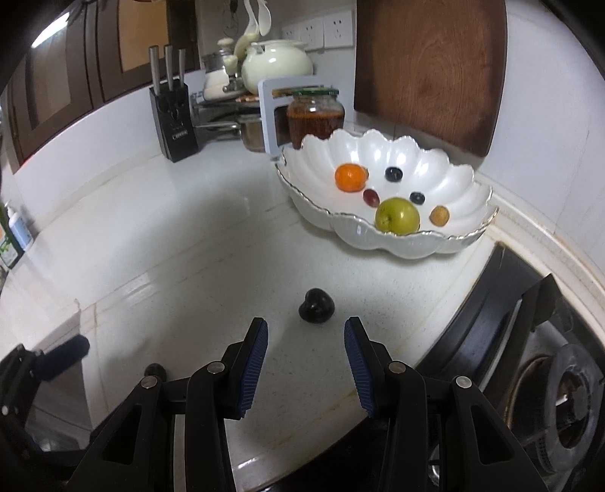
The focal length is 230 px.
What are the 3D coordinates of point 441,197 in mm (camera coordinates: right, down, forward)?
(207, -96, 303)

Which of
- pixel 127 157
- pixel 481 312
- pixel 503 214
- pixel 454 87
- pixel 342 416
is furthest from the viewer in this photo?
pixel 127 157

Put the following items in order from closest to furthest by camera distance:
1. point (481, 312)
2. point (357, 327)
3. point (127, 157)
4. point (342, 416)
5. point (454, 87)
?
point (357, 327) < point (342, 416) < point (481, 312) < point (454, 87) < point (127, 157)

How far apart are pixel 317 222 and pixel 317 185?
112mm

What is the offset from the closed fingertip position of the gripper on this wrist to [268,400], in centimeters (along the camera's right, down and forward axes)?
(-2.8, 6.6, 1.8)

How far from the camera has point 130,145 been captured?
0.529 m

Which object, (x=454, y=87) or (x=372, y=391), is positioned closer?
(x=372, y=391)

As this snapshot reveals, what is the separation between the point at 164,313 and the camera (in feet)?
0.659

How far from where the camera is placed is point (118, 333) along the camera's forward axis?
0.180 m

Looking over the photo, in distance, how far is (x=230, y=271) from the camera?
0.781 ft

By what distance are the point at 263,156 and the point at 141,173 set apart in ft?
1.242

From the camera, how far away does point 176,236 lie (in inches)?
11.25

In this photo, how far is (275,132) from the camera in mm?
396

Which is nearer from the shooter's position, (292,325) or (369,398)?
(369,398)

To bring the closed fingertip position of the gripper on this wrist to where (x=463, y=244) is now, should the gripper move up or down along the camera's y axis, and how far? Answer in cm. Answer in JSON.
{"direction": "up", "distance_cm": 5.1}

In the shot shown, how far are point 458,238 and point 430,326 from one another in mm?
82

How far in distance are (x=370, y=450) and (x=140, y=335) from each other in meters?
0.226

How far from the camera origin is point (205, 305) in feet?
0.682

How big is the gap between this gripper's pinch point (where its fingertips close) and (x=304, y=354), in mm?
59

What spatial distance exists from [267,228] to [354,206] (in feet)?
0.386

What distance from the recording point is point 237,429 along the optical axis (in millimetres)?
130

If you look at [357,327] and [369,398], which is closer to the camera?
[369,398]

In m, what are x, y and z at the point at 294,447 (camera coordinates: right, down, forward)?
(-0.007, 0.128, 0.122)

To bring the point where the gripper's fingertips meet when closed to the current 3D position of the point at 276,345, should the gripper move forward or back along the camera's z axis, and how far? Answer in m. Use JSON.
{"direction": "forward", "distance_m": 0.051}

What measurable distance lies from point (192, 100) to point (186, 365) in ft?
2.370

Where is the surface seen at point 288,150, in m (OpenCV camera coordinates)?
(-0.023, -0.150, 0.295)

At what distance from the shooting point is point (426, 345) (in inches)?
6.71
